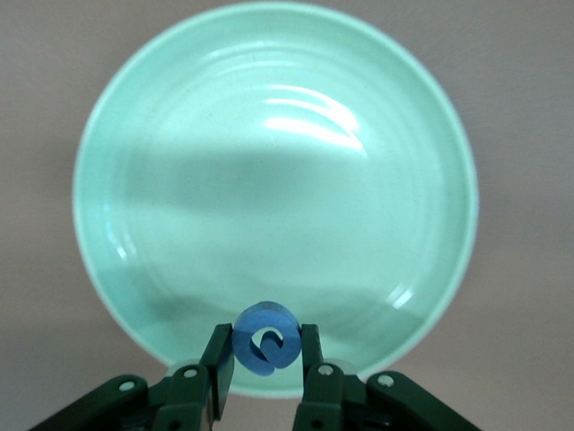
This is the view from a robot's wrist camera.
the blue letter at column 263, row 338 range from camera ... 0.146 metres.
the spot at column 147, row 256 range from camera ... 0.195 metres.
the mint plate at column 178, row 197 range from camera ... 0.193 metres.
